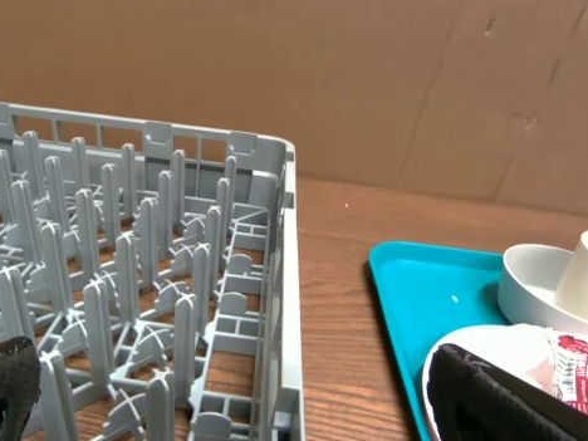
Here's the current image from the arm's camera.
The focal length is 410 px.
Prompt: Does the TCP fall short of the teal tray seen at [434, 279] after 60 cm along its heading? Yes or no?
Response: no

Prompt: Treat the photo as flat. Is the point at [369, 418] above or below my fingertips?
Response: below

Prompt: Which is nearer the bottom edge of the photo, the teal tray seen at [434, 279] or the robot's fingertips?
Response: the robot's fingertips

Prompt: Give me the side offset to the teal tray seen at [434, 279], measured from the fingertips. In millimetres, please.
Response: right 203 mm

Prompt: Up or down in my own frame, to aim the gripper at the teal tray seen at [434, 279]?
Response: down

